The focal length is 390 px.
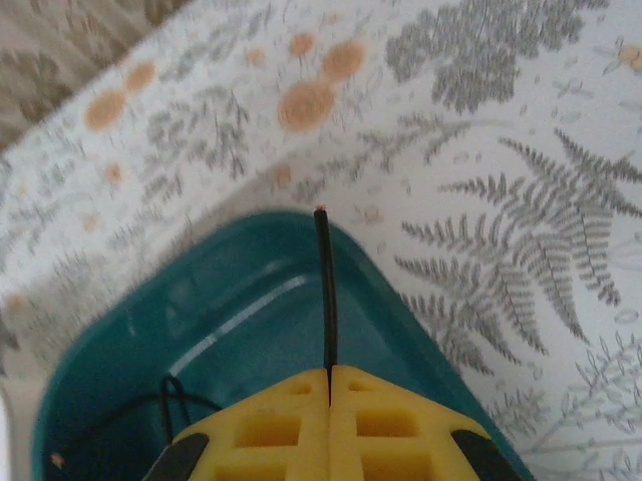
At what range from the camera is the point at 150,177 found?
0.283 metres

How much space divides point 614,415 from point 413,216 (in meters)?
0.125

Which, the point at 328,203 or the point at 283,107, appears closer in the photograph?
the point at 328,203

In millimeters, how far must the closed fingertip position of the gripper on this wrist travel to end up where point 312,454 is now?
35

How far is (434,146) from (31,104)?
0.350 metres

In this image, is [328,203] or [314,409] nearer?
[314,409]

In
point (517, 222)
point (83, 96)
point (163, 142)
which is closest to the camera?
point (517, 222)

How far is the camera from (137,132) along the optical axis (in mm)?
302

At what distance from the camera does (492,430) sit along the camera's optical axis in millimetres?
117

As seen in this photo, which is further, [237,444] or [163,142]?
[163,142]

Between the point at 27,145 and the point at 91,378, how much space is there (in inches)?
10.30

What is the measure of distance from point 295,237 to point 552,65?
0.180 m

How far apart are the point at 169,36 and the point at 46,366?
27.2 centimetres

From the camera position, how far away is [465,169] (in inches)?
8.52

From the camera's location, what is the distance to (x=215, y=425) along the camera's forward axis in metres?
0.066

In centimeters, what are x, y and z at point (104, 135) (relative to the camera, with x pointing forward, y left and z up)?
(31.3, 17.7, 8.4)

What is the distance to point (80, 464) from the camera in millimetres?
171

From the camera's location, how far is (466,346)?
188mm

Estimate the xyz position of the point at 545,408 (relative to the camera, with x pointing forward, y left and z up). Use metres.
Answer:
(0.170, -0.097, -0.074)

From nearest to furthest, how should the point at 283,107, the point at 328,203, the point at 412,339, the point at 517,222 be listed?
the point at 412,339
the point at 517,222
the point at 328,203
the point at 283,107

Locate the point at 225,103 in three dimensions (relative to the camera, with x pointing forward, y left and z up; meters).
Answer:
(0.285, 0.072, 0.100)

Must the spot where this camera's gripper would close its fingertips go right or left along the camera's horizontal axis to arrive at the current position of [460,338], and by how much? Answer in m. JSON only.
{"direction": "right", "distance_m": 0.065}

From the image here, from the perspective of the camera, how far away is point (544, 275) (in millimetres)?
188

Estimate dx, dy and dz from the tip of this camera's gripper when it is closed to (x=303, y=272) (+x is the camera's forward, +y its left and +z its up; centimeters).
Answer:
(11.6, 1.2, 1.9)

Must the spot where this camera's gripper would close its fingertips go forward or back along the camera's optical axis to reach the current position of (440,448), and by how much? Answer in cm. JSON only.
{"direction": "back", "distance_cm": 3.4}

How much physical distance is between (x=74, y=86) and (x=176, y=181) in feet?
0.573

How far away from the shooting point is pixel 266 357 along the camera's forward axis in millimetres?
209
